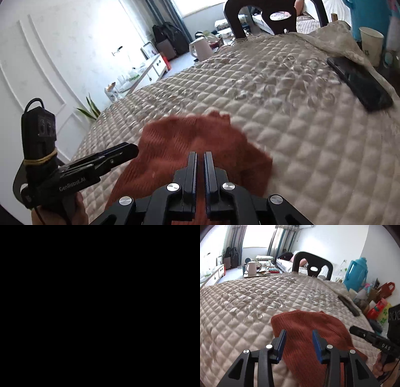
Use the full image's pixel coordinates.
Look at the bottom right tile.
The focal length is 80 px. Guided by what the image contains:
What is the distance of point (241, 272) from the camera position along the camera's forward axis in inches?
78.51

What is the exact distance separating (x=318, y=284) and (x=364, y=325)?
0.369 metres

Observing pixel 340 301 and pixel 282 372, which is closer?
pixel 282 372

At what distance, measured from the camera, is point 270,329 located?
0.548 feet

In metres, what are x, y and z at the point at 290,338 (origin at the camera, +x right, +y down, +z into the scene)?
(-0.016, 0.056, 0.128)

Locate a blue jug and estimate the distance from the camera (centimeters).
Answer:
(357, 276), 47.4 centimeters

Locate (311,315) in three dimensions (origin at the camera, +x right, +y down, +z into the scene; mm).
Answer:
(28, 21, 185)

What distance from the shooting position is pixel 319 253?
2.199 meters

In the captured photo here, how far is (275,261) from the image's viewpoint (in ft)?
9.807

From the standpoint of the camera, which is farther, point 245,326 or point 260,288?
point 260,288

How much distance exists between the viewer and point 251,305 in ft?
0.654

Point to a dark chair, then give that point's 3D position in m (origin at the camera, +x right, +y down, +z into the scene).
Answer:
[312,261], at (0.099, -0.338, 0.537)

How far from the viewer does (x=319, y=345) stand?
0.253ft

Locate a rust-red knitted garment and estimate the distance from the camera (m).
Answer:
[312,322], 0.172 m

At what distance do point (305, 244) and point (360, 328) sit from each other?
141.43 inches

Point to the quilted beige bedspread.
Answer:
[248,305]

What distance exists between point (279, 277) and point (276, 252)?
3.822 m

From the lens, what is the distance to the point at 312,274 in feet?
1.960

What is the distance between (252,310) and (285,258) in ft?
11.132

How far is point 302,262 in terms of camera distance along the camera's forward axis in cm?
236.3

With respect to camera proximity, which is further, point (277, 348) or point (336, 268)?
point (336, 268)
